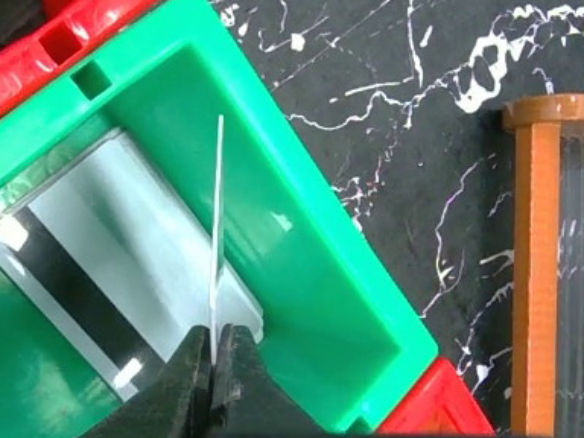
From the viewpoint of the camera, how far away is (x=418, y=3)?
28.8 cm

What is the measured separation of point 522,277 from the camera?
0.289 m

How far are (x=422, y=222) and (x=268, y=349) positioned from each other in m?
0.096

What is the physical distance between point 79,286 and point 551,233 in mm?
199

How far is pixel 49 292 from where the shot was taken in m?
0.203

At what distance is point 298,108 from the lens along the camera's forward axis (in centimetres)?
25.8

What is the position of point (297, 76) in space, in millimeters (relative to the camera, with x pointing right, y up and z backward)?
(2, 54, -258)

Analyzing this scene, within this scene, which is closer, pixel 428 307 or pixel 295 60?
pixel 295 60

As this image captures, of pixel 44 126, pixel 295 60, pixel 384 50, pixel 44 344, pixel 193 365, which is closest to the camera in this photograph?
pixel 193 365

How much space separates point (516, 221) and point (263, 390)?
0.721 ft

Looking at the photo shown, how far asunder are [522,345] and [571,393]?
5.0 cm

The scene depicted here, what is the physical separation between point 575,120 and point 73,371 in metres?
0.220

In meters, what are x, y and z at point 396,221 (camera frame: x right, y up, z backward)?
(0.043, -0.001, -0.281)

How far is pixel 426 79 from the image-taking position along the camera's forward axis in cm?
29.0

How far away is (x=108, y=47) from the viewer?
0.470ft

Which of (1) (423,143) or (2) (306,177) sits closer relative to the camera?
(2) (306,177)

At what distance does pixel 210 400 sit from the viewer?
0.318 ft

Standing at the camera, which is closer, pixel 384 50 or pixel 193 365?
pixel 193 365

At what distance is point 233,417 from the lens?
87 mm

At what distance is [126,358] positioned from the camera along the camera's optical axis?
214 mm

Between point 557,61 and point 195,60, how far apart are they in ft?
0.767

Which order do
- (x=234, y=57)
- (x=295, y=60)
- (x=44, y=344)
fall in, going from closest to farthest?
(x=234, y=57) → (x=44, y=344) → (x=295, y=60)

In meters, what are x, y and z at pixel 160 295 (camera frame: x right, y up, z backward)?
(-0.045, -0.026, -0.220)
